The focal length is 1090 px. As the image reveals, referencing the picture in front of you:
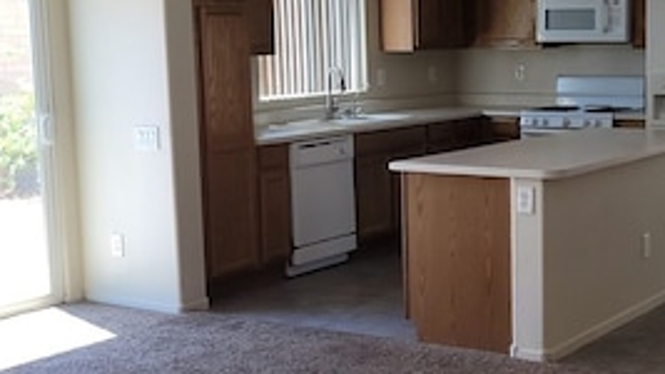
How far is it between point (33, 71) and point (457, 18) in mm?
3538

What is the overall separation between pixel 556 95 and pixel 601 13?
0.91 metres

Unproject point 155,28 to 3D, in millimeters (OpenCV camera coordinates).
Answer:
(-912, -834, 5924)

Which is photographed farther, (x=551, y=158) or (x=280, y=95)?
(x=280, y=95)

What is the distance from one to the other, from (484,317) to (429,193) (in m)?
0.64

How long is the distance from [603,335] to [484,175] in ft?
3.41

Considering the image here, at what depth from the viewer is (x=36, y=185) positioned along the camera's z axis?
6313mm

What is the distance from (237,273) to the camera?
266 inches

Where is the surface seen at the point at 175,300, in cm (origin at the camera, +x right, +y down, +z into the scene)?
(-83, 61, 610)

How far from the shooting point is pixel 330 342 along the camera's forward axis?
5323mm

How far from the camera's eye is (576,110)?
7905 mm

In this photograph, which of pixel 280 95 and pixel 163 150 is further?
pixel 280 95

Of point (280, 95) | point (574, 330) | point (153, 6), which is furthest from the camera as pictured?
point (280, 95)

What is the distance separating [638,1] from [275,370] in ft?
14.0

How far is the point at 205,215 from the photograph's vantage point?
639cm

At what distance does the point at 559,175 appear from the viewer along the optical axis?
4.68m

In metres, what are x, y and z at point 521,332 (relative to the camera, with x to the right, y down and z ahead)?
(0.85, 0.66, 4.86)

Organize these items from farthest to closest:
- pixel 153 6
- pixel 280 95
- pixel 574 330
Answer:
pixel 280 95 > pixel 153 6 > pixel 574 330

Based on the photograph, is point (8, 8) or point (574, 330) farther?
point (8, 8)

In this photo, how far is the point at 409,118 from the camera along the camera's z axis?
7829 mm

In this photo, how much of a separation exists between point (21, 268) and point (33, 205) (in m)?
0.34

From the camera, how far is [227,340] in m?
5.48

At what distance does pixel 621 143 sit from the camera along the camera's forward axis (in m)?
5.67
